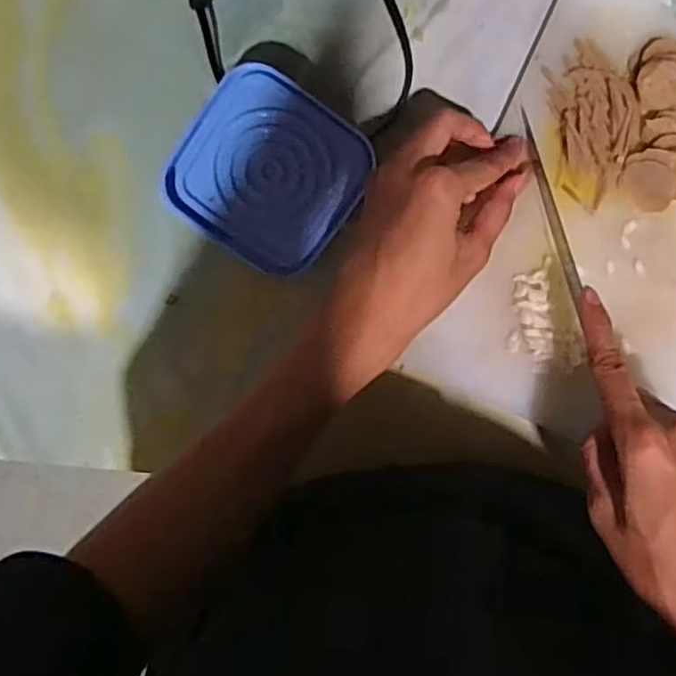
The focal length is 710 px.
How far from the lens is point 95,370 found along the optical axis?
491mm

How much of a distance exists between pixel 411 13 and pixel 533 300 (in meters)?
0.19

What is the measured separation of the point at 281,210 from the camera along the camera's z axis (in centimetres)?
44.2

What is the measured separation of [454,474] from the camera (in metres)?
0.46

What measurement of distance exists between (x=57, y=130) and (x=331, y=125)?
0.550 ft

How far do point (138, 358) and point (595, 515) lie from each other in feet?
0.96

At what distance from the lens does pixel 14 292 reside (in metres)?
0.49

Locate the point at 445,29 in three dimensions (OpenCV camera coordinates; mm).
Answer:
(66, -191, 409)

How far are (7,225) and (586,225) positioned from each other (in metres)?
0.36

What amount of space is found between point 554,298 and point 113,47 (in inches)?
12.21

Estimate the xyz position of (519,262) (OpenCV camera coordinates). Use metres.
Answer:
(0.114, -0.048, 0.426)

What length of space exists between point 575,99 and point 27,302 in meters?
0.36

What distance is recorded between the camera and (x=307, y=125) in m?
0.42

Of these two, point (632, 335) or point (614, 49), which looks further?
point (632, 335)

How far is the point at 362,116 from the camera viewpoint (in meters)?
0.43

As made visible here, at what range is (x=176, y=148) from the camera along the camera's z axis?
443 millimetres

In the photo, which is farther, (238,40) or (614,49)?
(238,40)

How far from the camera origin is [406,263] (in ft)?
1.19

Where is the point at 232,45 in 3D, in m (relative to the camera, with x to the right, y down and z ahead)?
(-0.063, -0.181, 0.430)

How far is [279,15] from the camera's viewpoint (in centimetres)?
42.4
